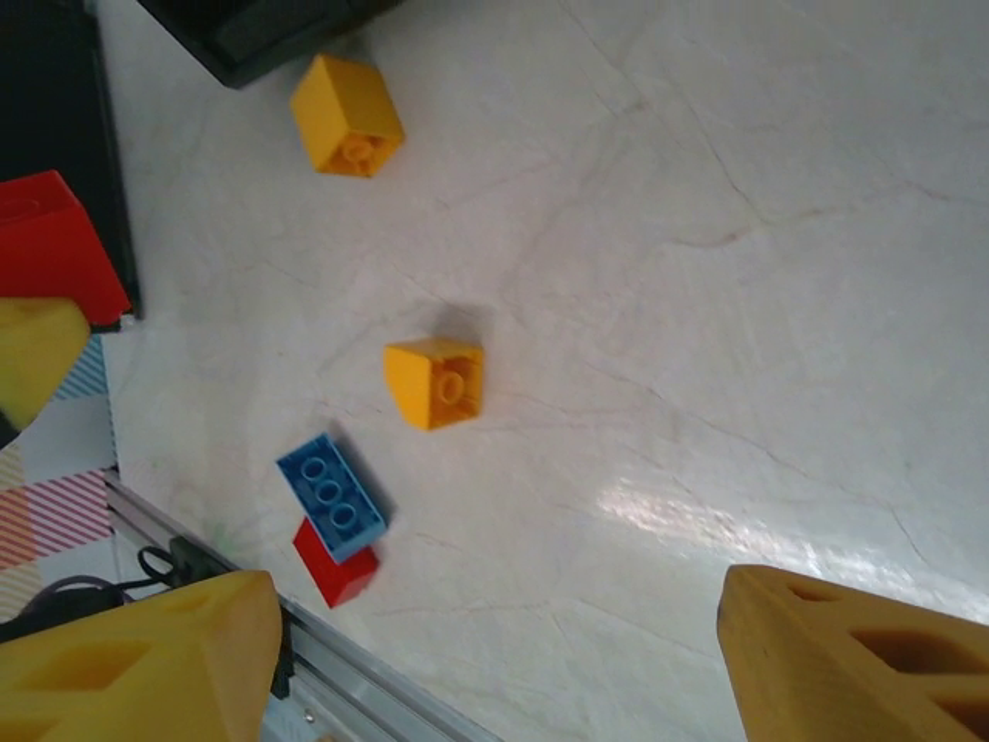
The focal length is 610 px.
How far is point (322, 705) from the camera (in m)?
0.417
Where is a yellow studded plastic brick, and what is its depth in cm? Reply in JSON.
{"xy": [348, 122], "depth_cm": 25.5}
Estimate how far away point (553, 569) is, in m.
0.253
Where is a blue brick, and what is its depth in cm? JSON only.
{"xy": [334, 501], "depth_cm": 32.4}
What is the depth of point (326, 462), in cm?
34.2
